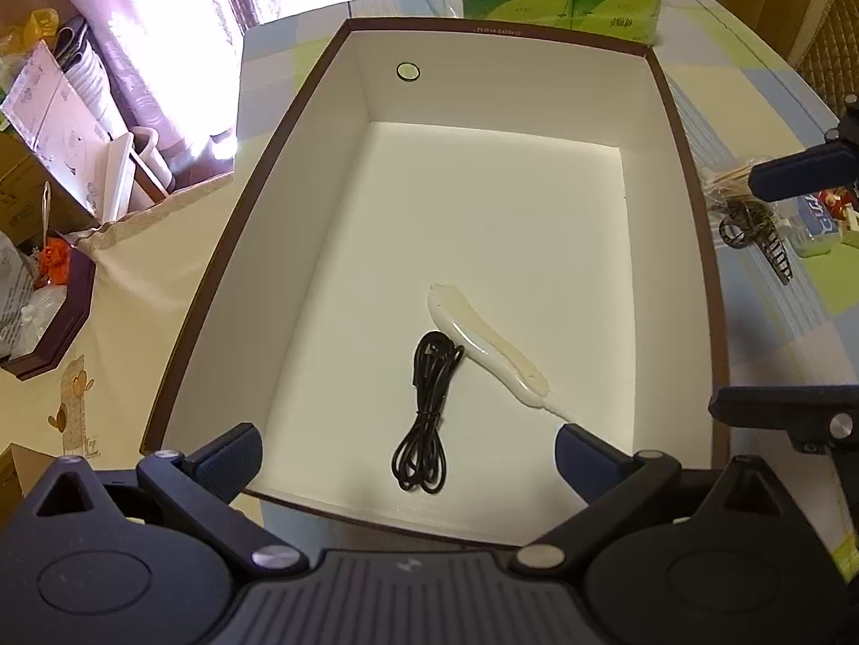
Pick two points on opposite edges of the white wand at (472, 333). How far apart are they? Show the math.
True size ≈ 11.6 cm
Edge pixels: (429, 290), (552, 413)
Apparent size = √((552 − 429)² + (413 − 290)²) = 174 px
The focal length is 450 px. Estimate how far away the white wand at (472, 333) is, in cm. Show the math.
Depth = focal length × true size / apparent size = 450 × 11.6 / 174 = 30.0 cm
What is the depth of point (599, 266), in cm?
31.5
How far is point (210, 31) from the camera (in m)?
1.134
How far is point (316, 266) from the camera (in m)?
0.337
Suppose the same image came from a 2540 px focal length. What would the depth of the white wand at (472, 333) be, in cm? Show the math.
Depth = focal length × true size / apparent size = 2540 × 11.6 / 174 = 169.3 cm
